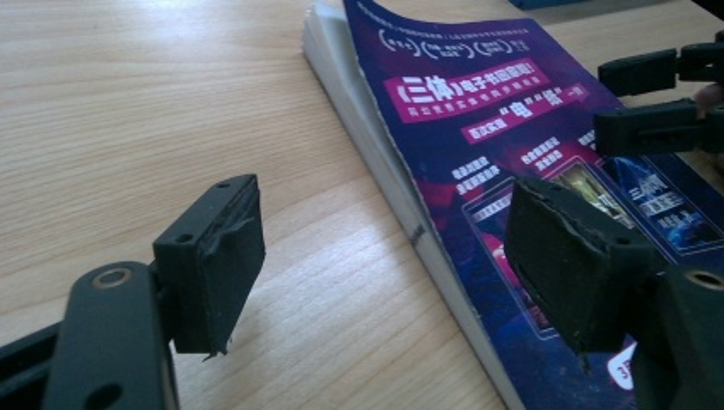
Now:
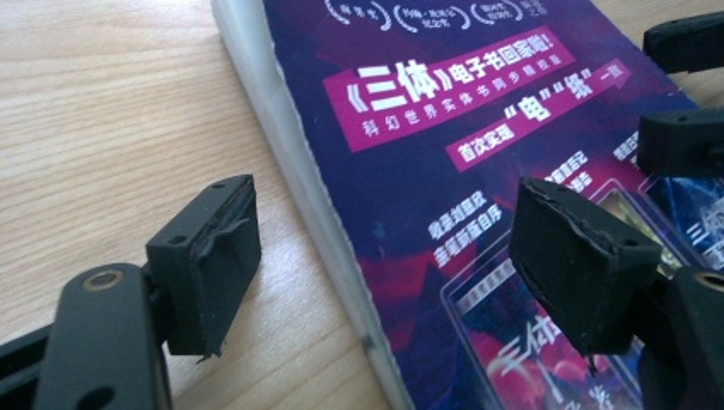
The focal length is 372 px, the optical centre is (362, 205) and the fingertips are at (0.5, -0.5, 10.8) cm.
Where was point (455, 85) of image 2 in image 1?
[465, 93]
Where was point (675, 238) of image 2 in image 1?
[620, 194]
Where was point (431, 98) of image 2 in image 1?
[449, 99]
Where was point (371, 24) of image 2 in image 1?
[408, 52]
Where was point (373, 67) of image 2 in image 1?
[411, 77]
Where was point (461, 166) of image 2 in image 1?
[471, 141]
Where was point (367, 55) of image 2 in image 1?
[407, 70]
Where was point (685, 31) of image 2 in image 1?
[625, 66]
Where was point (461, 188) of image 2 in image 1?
[472, 153]
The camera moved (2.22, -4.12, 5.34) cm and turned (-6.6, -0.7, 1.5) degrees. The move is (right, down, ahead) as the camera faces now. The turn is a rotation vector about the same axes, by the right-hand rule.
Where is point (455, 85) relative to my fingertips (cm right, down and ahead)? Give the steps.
Match in image 1: (465, 93)
Lens distortion: small
Without the rotation = (465, 93) rotated by (6.6, 0.7, -1.5) degrees = (471, 41)
Parallax in y = 41 − 85 = -44 px
Pixels from centre = 41 − 205 = -164 px
Depth = (focal length × move down − pixels from centre × move ahead) ÷ parallax = (372 × (-4.12) − (-164) × 5.34) ÷ (-44) = (-1532.64 − (-875.76)) ÷ (-44) = -656.88 ÷ (-44) = 14.9 cm
Right of the camera = (x − centre x) × depth ÷ focal length = (455 − 362) × 14.9 ÷ 372 = 3.7 cm
Down from the camera = (y − centre y) × depth ÷ focal length = (85 − 205) × 14.9 ÷ 372 = -4.8 cm
From the fingertips = (right, down, depth) − fingertips = (3.7, -4.8, 14.9) − (0.5, -0.5, 10.8) = (3.2, -4.3, 4.1) cm
Between the fingers? no
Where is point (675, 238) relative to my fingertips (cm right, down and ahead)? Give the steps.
Match in image 1: (620, 194)
Lens distortion: small
Without the rotation = (620, 194) rotated by (6.6, 0.7, -1.5) degrees = (629, 144)
Parallax in y = 144 − 238 = -94 px
Pixels from centre = 144 − 205 = -61 px
Depth = (focal length × move down − pixels from centre × move ahead) ÷ parallax = (372 × (-4.12) − (-61) × 5.34) ÷ (-94) = (-1532.64 − (-325.74)) ÷ (-94) = -1206.9 ÷ (-94) = 12.8 cm
Right of the camera = (x − centre x) × depth ÷ focal length = (675 − 362) × 12.8 ÷ 372 = 10.8 cm
Down from the camera = (y − centre y) × depth ÷ focal length = (238 − 205) × 12.8 ÷ 372 = 1.1 cm
From the fingertips = (right, down, depth) − fingertips = (10.8, 1.1, 12.8) − (0.5, -0.5, 10.8) = (10.3, 1.6, 2.0) cm
Between the fingers? no
